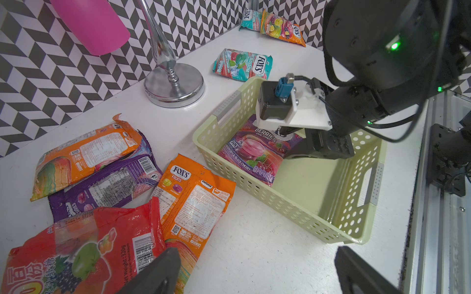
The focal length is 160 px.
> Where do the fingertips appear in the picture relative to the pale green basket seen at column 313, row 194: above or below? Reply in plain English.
The fingertips appear below the pale green basket seen at column 313, row 194 in the picture.
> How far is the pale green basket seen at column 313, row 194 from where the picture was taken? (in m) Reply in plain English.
The range from the camera to the pale green basket seen at column 313, row 194 is 0.313 m.
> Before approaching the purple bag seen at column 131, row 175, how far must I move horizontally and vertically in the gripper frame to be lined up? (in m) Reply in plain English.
To line the gripper up with the purple bag seen at column 131, row 175 in its own frame, it should move 0.207 m left and 0.070 m down.
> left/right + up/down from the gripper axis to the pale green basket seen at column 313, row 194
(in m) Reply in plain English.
To line the gripper up with the pale green basket seen at column 313, row 194 in its own frame, it should move 0.122 m right and 0.113 m down.
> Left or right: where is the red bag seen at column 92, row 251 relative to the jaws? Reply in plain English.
To grasp the red bag seen at column 92, row 251, the jaws have to slide left.
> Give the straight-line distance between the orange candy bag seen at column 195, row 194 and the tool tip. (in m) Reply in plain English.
The orange candy bag seen at column 195, row 194 is located 0.203 m from the end effector's fingertips.
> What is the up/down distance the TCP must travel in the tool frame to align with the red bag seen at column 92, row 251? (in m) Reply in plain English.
In the wrist view, the vertical jog that puts the tool tip in line with the red bag seen at column 92, row 251 is 0.106 m down.
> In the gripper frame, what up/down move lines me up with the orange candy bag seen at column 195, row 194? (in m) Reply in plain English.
The up/down offset of the orange candy bag seen at column 195, row 194 from the tool axis, in the gripper frame, is 0.091 m down.
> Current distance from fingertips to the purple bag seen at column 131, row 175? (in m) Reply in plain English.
The straight-line distance between the gripper tips and the purple bag seen at column 131, row 175 is 0.285 m.
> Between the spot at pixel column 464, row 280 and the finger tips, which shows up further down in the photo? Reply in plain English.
The spot at pixel column 464, row 280 is further down in the photo.
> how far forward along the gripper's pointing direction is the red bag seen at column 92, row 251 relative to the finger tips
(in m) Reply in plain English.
Projected onto the approach axis, the distance from the fingertips to the red bag seen at column 92, row 251 comes to 0.073 m.
